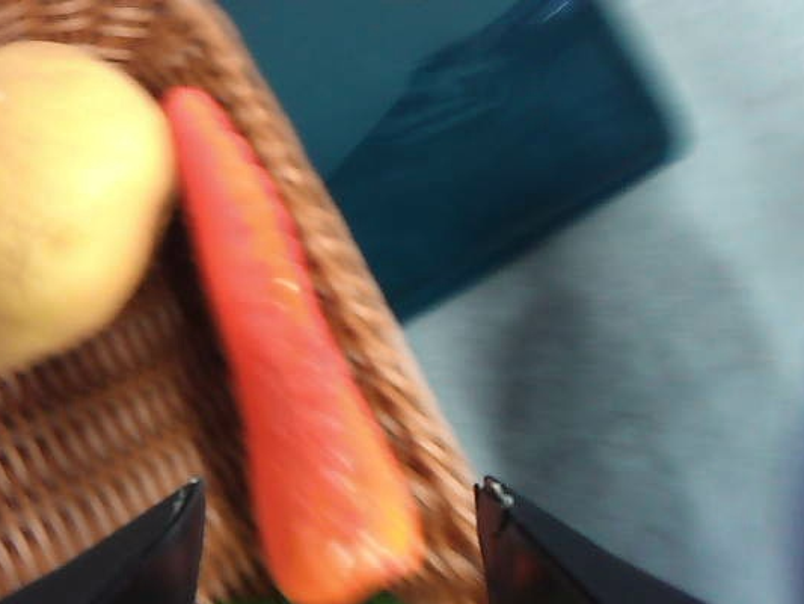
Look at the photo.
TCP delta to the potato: 0.078 metres to the left, 0.050 metres up, 0.049 metres forward.
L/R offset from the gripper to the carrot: 0.013 metres to the left.
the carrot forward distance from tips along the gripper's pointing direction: 0.053 metres.
